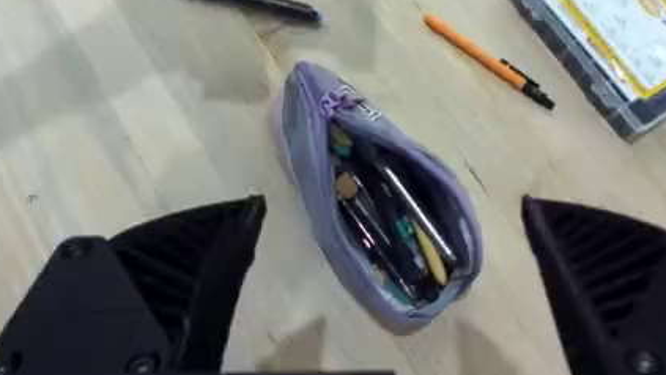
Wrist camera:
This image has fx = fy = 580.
Q: Is the spot at pixel column 122, row 2 or the spot at pixel column 545, row 314 the nearer one?
A: the spot at pixel column 545, row 314
Q: How far away does the spot at pixel column 104, row 144 sit from the point where this was shot?
A: 19.4 in
Q: Check whether the distance from the camera to the spot at pixel column 353, row 74 exceeds 50 in. Write 1 for yes and 0 for no.
A: 0
Q: How far into the scene is the spot at pixel column 485, row 79, counting from the camera?
A: 20.3 in
Q: What distance separates the spot at pixel column 641, row 52 from the camera?
A: 19.1 in
Q: Give the depth of the spot at pixel column 408, row 262 relative to the camera.
A: 17.1 in
